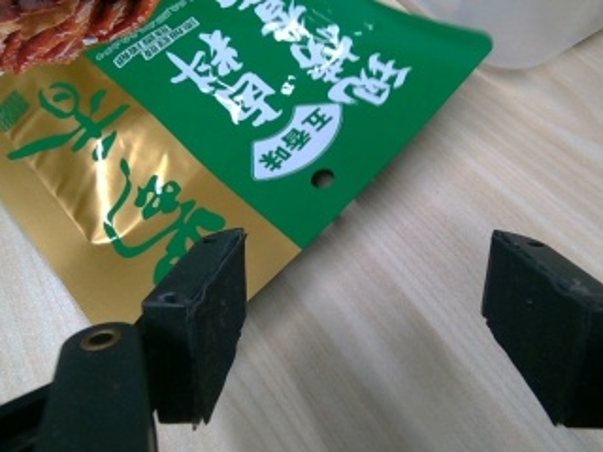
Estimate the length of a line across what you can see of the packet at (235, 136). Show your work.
True span ≈ 18.4 cm
Edge pixels: (23, 225), (483, 34)
Span in the image = √((483 - 23)² + (225 - 34)²) = 498 px
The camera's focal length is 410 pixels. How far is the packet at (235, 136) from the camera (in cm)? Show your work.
Distance from the camera = focal length × true span / span in the image = 410 × 18.4 / 498 = 15.1 cm
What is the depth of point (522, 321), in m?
0.082
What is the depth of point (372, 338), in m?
0.127
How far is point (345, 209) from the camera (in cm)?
14.6
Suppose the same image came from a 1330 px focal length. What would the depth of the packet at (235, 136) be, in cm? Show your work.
Distance from the camera = focal length × true span / span in the image = 1330 × 18.4 / 498 = 49.1 cm
